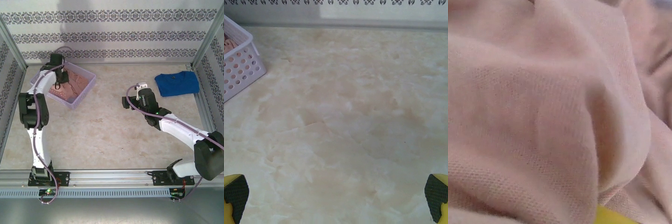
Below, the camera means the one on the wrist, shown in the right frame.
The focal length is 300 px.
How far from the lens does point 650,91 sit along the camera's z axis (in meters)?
0.197

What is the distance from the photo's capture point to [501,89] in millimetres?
72

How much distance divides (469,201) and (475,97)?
0.025 m

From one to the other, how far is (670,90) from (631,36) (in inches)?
1.74

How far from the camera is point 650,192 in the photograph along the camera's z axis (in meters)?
0.171

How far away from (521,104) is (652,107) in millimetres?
144

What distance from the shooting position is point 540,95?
0.071m

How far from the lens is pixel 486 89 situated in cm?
7.2

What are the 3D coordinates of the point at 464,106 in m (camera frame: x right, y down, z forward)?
(-0.024, -0.001, 0.073)

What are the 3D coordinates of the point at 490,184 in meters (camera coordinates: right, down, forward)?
(-0.014, 0.015, 0.061)

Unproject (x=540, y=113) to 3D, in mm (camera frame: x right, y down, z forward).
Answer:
(-5, 0, 71)

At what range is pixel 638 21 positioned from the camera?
0.654ft

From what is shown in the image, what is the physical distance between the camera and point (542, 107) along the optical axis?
0.232 ft

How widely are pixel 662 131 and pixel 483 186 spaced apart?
14.4 cm

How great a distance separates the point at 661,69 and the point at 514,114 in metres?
0.153

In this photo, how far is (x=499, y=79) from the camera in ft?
0.236

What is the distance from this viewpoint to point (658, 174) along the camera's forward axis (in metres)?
0.170
